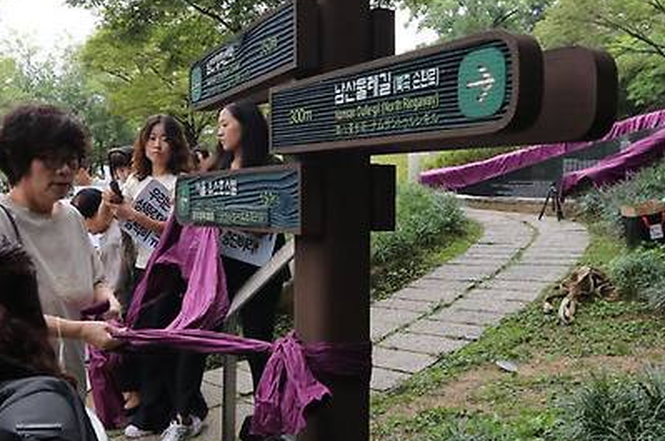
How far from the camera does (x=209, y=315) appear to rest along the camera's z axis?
2.69 meters

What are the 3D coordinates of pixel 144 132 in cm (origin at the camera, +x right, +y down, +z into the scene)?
(-103, -48, 412)

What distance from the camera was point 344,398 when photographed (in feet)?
6.58

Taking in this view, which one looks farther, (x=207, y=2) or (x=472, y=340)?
(x=207, y=2)

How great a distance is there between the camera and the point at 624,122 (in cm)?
1734

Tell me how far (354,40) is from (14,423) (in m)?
1.28

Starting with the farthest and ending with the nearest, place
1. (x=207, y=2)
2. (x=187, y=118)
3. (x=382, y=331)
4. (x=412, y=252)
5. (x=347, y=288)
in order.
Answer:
(x=187, y=118), (x=207, y=2), (x=412, y=252), (x=382, y=331), (x=347, y=288)

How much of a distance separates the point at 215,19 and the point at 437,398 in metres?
9.37

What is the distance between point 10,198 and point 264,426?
50.7 inches

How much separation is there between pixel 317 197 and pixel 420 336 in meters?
4.21

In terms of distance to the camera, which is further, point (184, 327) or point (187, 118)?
point (187, 118)

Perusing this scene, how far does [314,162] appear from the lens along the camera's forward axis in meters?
1.98

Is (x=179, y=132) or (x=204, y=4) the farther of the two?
(x=204, y=4)

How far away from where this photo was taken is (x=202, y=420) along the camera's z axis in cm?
407

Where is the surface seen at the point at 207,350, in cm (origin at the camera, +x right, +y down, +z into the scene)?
(-37, 39, 221)

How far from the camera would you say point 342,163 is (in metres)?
1.98

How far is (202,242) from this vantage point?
2.96 metres

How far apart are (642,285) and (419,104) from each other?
5.39 metres

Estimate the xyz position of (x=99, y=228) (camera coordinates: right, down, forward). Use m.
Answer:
(-1.26, 0.05, 4.04)

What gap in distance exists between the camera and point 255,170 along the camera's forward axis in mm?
2169

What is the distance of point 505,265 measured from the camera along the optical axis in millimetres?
8443

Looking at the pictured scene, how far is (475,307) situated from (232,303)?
4.31 meters

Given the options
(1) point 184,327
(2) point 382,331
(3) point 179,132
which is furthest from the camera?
(2) point 382,331
